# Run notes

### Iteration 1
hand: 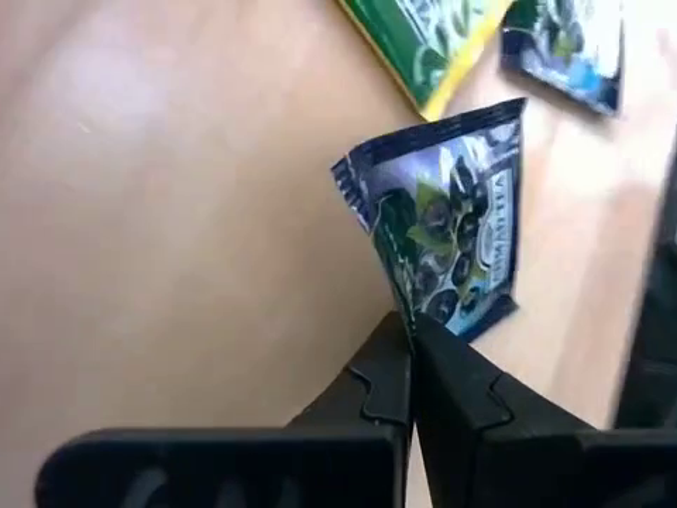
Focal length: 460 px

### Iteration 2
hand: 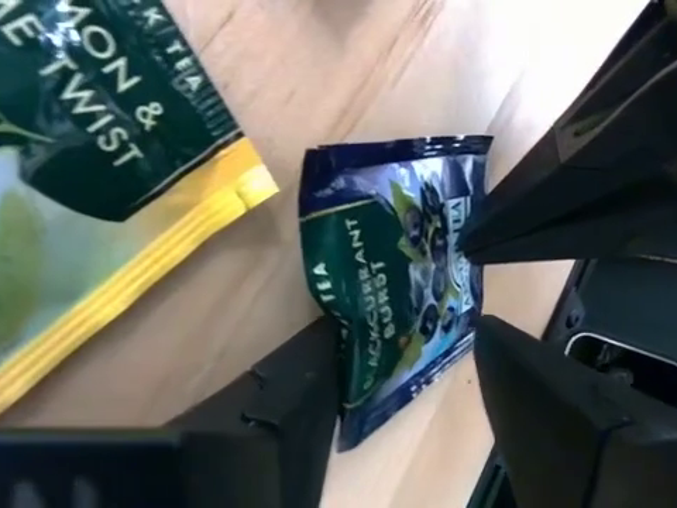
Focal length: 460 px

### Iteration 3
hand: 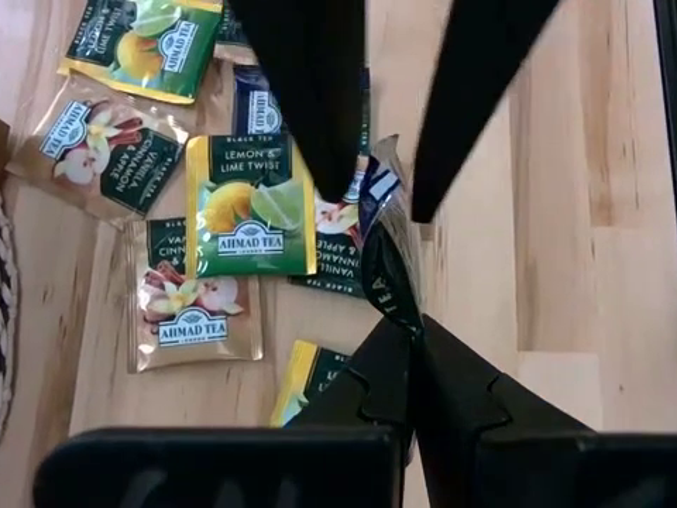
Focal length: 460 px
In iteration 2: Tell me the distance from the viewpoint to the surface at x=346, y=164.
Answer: Approx. 0.101 m.
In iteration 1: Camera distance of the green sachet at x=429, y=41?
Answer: Approx. 0.114 m.
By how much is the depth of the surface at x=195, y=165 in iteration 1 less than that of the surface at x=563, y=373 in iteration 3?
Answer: 0.138 m.
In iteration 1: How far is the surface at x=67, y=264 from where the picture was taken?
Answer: Approx. 0.075 m.
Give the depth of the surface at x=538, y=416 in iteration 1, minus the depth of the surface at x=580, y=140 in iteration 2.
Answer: -0.036 m.
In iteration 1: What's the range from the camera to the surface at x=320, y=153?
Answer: Approx. 0.101 m.
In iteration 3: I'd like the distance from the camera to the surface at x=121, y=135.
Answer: Approx. 0.252 m.
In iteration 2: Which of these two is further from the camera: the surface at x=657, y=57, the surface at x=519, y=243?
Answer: The surface at x=519, y=243.
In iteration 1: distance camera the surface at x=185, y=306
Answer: Approx. 0.086 m.
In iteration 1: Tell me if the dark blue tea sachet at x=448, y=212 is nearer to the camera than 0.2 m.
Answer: Yes.
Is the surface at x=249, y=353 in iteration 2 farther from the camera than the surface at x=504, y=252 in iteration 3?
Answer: No.
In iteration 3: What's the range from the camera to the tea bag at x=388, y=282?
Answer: Approx. 0.085 m.
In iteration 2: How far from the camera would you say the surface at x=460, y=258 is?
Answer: Approx. 0.129 m.
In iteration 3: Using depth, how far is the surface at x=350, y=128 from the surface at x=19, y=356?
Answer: Approx. 0.228 m.
